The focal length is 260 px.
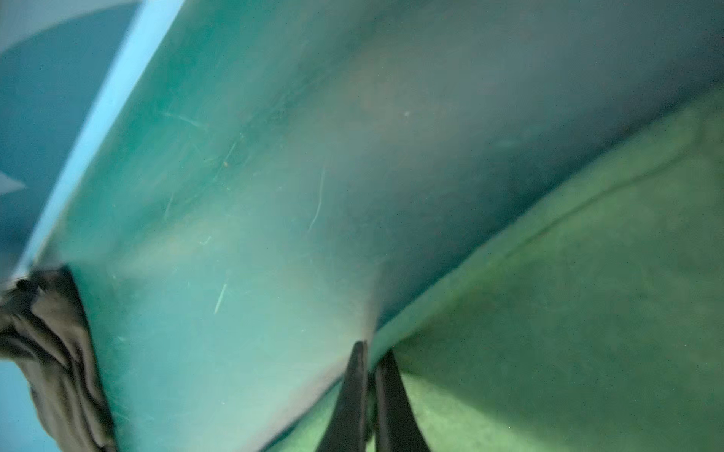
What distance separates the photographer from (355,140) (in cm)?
8.8

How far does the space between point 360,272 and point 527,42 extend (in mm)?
80

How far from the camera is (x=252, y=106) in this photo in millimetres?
107

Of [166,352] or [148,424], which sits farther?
[148,424]

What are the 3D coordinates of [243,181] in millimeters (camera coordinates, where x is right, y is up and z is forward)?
(-55, 20, 119)

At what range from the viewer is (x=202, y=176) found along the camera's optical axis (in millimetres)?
134

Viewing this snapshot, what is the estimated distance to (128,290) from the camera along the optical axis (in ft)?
0.694

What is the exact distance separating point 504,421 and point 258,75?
0.476 ft

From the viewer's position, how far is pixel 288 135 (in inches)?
3.98

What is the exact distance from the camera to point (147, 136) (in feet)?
0.502

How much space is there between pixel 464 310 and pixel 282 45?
11.0cm

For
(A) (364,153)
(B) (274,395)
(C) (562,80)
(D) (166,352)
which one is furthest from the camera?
(D) (166,352)

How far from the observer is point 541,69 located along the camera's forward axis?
60 mm

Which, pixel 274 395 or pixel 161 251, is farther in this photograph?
pixel 161 251

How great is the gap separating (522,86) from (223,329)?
17.4cm

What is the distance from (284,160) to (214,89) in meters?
0.052

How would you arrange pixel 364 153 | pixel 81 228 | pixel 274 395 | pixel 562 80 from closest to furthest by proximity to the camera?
pixel 562 80 < pixel 364 153 < pixel 274 395 < pixel 81 228

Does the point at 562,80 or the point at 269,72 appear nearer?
the point at 562,80

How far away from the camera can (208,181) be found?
132 mm

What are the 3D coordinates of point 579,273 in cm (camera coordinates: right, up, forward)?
(5.6, -1.1, 6.6)

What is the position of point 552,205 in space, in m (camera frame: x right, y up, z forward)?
(0.049, 0.005, 0.065)

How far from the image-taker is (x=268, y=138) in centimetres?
10.6

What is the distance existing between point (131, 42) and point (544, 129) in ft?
0.621
